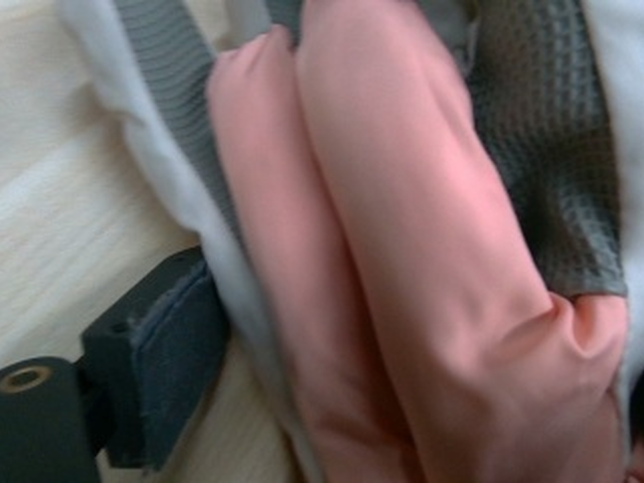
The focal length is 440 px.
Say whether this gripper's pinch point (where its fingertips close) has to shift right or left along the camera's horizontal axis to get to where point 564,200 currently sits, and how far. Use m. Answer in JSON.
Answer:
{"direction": "right", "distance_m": 0.019}

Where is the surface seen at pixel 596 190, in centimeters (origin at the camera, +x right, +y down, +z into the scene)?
(4.3, -0.8, 6.4)

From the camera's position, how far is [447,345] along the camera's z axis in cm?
6.2

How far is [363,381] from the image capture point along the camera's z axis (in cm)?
7.4

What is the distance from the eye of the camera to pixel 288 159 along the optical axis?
0.075m

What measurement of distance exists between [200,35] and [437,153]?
58 millimetres

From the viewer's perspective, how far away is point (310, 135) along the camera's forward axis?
0.071 meters

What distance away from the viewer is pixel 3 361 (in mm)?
86

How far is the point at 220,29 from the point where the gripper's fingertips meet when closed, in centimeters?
7.8

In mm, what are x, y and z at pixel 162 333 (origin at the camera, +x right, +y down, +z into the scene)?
(-24, 14, 68)

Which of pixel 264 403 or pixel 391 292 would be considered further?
pixel 264 403

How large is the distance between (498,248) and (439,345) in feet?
0.054

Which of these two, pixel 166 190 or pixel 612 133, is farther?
pixel 166 190

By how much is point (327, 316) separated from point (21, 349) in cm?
6.1

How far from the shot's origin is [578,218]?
0.065 meters

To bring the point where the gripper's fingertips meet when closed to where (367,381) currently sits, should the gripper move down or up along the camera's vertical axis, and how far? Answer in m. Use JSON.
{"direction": "down", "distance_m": 0.017}

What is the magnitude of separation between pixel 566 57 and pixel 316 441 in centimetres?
7.4

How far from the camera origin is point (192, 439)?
8.5 cm

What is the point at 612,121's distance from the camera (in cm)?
6.0

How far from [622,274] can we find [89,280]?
101 mm

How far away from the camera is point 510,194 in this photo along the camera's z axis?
7.3 cm

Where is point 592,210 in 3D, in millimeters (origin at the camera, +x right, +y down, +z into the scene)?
(42, -5, 65)

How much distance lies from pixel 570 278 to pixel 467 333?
2.0 cm

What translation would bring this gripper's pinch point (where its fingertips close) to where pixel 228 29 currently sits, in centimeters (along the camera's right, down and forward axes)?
(-4.4, -6.3, 0.6)

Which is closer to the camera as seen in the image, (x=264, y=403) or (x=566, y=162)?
(x=566, y=162)
